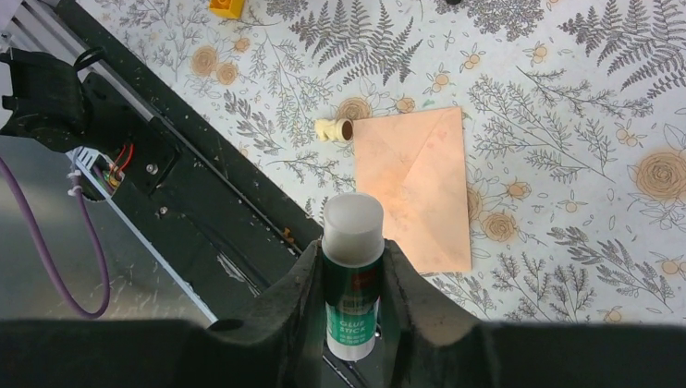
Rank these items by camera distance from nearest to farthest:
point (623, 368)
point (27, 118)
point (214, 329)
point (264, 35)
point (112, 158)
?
1. point (623, 368)
2. point (214, 329)
3. point (27, 118)
4. point (264, 35)
5. point (112, 158)

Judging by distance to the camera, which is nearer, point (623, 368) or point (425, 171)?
point (623, 368)

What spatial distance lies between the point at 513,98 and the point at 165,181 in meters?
0.41

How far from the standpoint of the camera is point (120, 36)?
0.56 metres

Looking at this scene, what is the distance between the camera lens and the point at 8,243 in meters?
0.59

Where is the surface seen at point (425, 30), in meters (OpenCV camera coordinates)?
(0.086, -0.171, 0.414)

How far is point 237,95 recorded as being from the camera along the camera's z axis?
0.48 metres

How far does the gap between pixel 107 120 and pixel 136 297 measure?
8.63 inches

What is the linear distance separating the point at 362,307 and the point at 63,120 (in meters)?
0.43

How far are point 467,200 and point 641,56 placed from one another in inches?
7.78

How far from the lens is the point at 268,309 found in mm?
83

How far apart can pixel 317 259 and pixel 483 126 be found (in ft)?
1.02

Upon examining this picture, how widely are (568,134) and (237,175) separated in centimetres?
35.3

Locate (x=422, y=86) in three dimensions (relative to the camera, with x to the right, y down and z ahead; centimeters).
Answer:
(8.2, -11.0, 40.9)

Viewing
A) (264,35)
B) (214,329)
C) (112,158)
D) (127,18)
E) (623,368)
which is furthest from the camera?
(127,18)

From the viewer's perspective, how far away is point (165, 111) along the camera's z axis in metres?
0.52

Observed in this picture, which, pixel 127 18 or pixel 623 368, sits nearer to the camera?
pixel 623 368

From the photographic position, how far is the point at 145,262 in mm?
505

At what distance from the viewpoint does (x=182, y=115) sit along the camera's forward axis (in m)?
0.51

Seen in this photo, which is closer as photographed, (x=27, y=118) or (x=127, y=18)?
(x=27, y=118)

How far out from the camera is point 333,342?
0.15 m

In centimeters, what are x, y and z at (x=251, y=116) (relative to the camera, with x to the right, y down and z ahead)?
(-10.8, -9.1, 47.5)

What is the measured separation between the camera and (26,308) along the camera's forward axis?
0.57m
